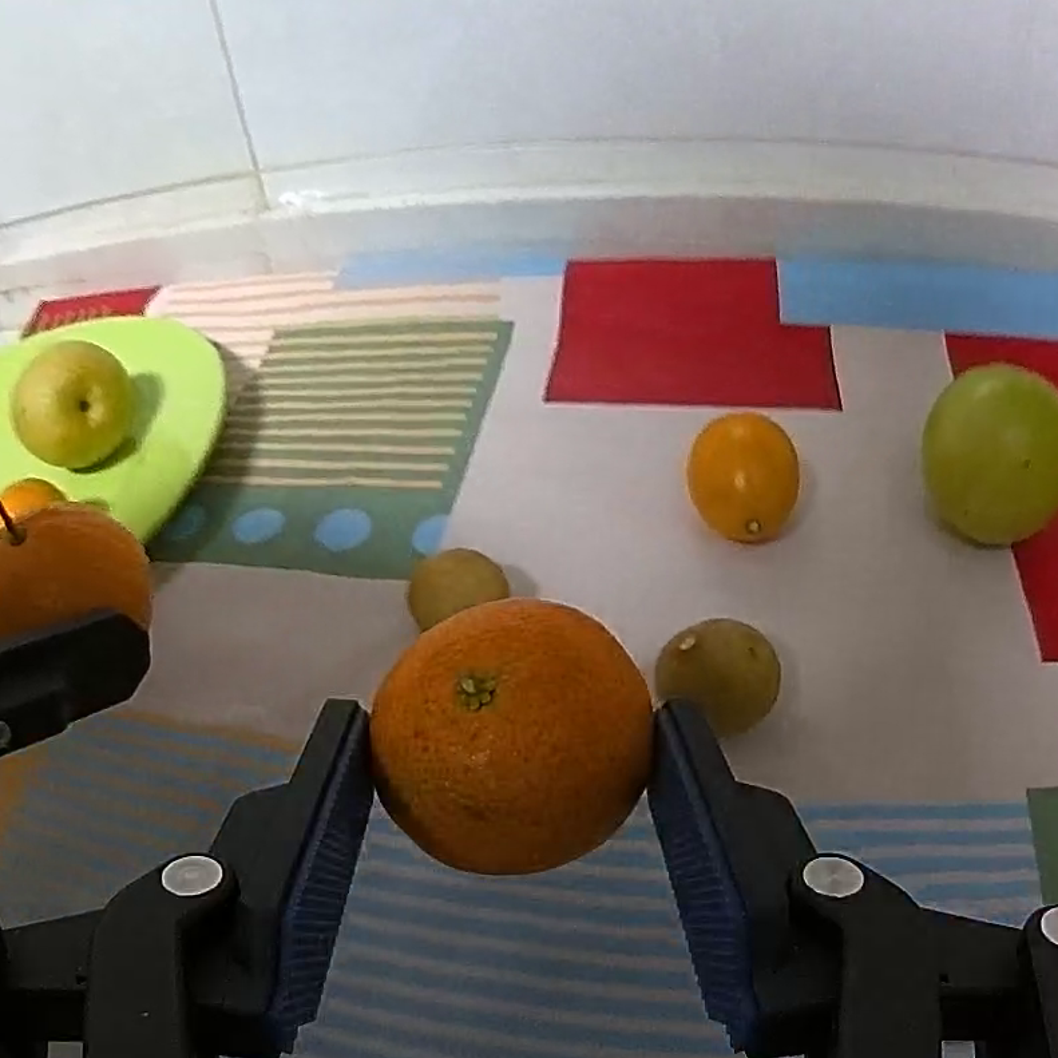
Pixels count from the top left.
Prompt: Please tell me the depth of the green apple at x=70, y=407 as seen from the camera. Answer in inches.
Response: 10.5 in, roughly.

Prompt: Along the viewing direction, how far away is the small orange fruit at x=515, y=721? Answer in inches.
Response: It's 4.1 in away.

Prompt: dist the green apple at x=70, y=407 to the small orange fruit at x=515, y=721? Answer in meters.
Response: roughly 0.237 m

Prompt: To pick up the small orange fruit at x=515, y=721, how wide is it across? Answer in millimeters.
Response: 39 mm or so.

